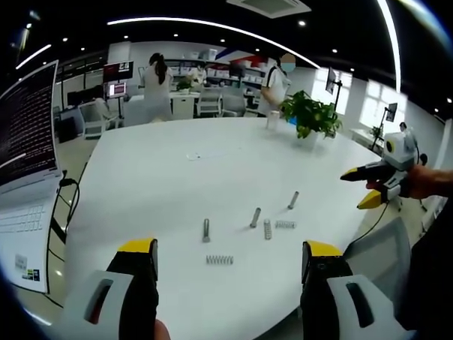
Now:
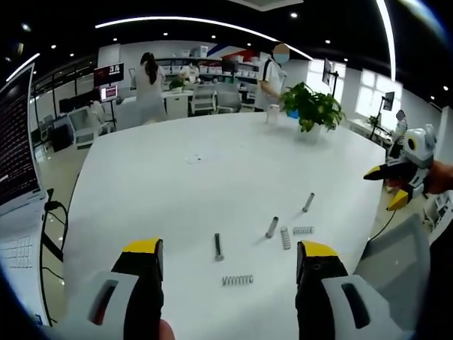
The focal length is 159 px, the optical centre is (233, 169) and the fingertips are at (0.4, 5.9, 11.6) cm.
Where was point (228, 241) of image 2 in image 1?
[216, 227]
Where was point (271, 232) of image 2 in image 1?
[255, 222]
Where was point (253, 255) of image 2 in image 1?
[237, 241]
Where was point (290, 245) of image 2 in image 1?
[271, 235]
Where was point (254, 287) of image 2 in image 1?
[235, 267]
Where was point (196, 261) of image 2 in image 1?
[186, 242]
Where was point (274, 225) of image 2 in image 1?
[256, 216]
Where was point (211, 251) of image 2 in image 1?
[199, 233]
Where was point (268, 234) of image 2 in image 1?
[252, 224]
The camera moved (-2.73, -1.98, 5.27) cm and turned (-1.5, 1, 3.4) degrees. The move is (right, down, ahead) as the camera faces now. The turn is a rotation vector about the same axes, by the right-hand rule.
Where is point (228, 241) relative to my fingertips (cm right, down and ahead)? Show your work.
Match in image 1: (216, 227)
Lens distortion: too large to triangulate
Estimated depth ~ 30.2 cm
Right of the camera ~ -1.0 cm
Down from the camera ~ 14.7 cm
From the fingertips = (right, down, depth) - fingertips = (-1.0, 14.7, 30.2) - (0.4, 5.9, 11.6) = (-1.4, 8.8, 18.6) cm
Between the fingers? no
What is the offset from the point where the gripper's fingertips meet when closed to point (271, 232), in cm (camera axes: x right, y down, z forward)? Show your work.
Match in image 1: (255, 222)
Lens distortion: too large to triangulate
Estimated depth ~ 30.6 cm
Right of the camera ~ 8.0 cm
Down from the camera ~ 13.0 cm
From the fingertips = (right, down, depth) - fingertips = (8.0, 13.0, 30.6) - (0.4, 5.9, 11.6) = (7.6, 7.1, 19.0) cm
Between the fingers? no
